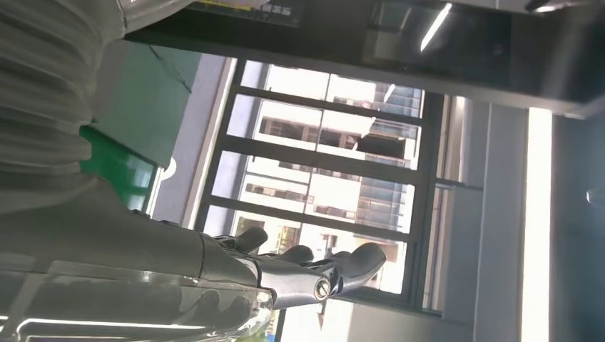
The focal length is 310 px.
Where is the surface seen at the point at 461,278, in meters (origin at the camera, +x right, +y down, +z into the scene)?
(1.370, 0.883, 2.604)

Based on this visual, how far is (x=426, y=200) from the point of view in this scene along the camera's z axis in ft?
9.271

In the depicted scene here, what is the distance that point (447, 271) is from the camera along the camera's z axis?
2635mm

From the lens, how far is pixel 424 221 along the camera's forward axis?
2786 millimetres

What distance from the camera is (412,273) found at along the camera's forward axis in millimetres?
2697

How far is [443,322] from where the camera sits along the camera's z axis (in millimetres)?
2557

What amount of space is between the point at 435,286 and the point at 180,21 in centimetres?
279.6

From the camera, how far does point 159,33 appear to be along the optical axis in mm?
498

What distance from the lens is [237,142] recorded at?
3.090 meters

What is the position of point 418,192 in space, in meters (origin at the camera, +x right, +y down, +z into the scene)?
(1.086, 0.165, 2.848)

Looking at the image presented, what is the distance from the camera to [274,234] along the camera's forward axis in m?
2.959

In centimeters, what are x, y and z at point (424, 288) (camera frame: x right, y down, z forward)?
(106.2, 98.3, 264.8)

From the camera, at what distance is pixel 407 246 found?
2.762 m
